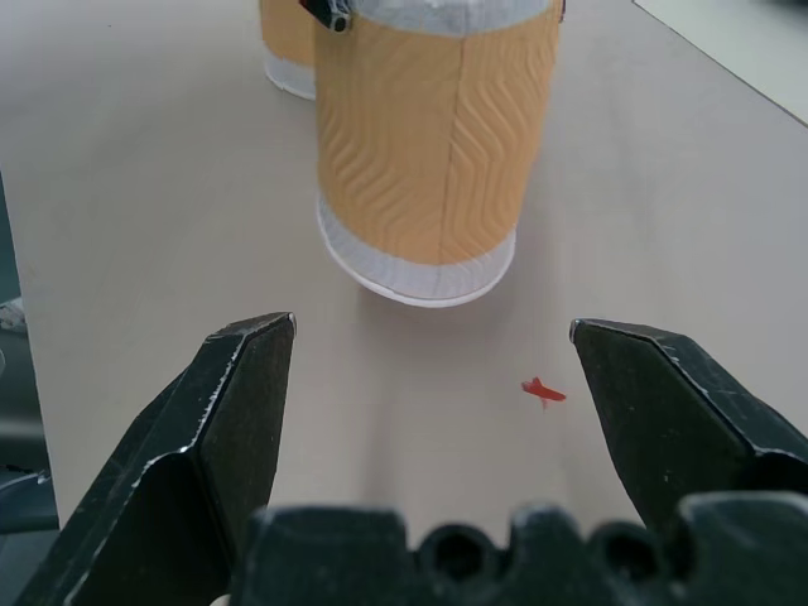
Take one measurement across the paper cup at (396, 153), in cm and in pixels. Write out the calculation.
Actual span ≈ 6.6 cm
Opposite edges: (320, 153), (535, 153)
Span in pixels = 535 - 320 = 215 px
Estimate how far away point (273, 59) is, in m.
0.277
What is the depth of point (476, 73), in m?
0.122
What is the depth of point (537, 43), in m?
0.125
